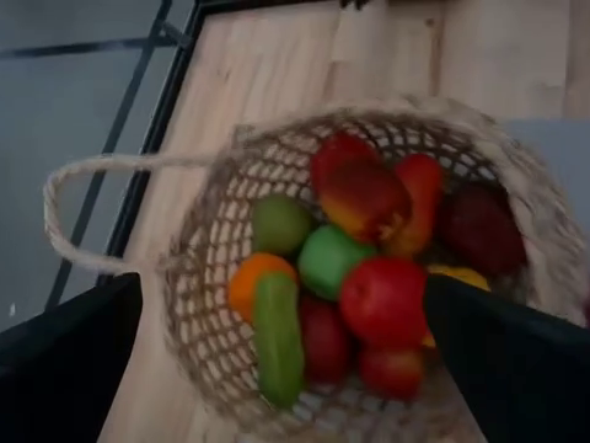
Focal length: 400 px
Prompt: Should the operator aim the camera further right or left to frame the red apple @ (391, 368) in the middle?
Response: right

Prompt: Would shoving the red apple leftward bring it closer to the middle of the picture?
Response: yes

